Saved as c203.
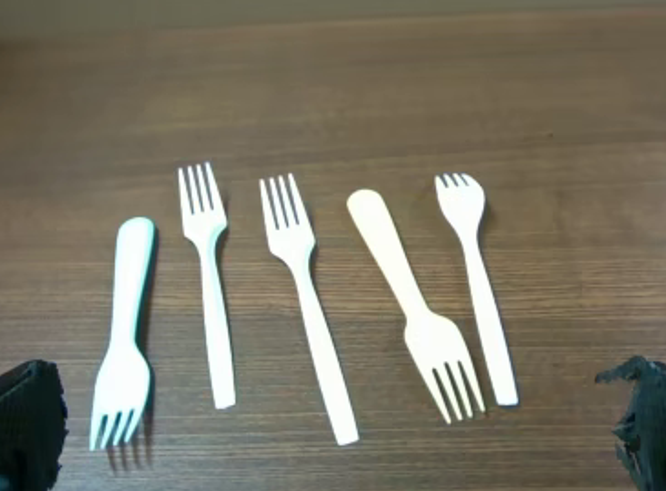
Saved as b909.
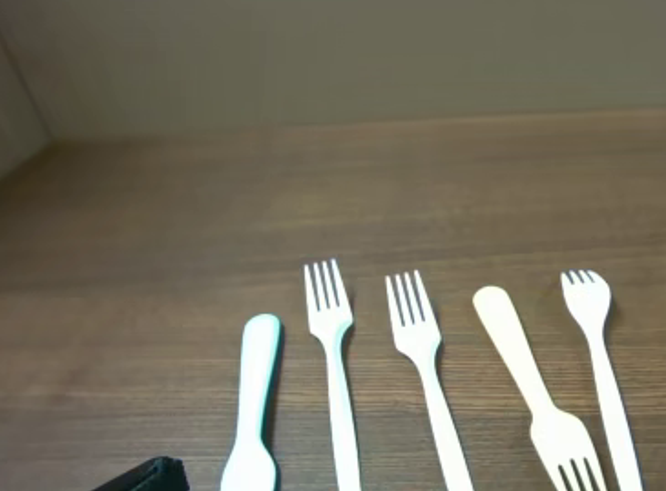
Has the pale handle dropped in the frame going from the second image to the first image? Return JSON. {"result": "no"}
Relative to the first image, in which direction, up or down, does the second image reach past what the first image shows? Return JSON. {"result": "up"}
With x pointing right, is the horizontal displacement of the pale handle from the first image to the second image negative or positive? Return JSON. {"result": "positive"}
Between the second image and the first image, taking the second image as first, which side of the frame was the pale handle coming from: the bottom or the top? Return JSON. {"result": "the bottom"}
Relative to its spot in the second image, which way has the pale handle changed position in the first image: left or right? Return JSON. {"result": "left"}
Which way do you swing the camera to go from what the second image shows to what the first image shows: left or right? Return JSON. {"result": "right"}
